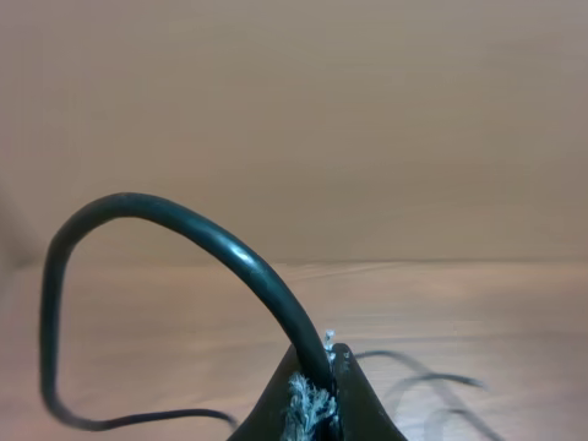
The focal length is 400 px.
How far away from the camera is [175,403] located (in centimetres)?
61.1

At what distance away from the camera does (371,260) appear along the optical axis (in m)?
0.78

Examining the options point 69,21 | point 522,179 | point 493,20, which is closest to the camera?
point 493,20

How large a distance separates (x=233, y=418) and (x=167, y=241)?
1.070 feet

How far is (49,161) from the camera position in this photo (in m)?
0.64

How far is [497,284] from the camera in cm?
74.0

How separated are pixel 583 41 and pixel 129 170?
0.66 metres

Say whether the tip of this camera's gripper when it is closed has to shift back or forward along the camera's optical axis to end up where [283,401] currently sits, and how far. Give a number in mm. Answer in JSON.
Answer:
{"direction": "back", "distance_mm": 30}

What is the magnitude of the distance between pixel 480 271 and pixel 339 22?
1.792 feet

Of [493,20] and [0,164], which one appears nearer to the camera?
[493,20]

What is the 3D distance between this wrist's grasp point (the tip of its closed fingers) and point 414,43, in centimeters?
48.7

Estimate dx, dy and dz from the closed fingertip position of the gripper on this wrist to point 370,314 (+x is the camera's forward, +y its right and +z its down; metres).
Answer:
(0.610, 0.131, 0.134)

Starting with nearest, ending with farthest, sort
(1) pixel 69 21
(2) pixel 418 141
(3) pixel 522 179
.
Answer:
(1) pixel 69 21 < (2) pixel 418 141 < (3) pixel 522 179

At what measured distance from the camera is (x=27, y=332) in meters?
0.70

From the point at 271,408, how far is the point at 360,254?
71.9 cm

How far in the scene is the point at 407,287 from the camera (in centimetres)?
74.2

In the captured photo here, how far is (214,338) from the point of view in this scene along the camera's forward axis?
2.244ft

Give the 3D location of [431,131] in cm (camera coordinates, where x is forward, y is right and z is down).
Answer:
(56.9, 20.3, -13.0)

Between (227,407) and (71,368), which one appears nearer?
(227,407)

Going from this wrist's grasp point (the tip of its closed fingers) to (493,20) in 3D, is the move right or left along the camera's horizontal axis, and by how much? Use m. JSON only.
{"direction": "right", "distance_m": 0.234}

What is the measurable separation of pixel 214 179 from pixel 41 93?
25.3cm

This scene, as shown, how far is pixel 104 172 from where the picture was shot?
25.47 inches

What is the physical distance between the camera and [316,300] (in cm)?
72.9

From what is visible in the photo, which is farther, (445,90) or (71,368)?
(71,368)

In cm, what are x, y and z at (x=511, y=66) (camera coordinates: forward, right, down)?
(49.8, 28.6, -20.2)

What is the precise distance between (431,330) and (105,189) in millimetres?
597

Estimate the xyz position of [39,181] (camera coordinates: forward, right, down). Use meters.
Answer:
(0.666, -0.404, -0.062)
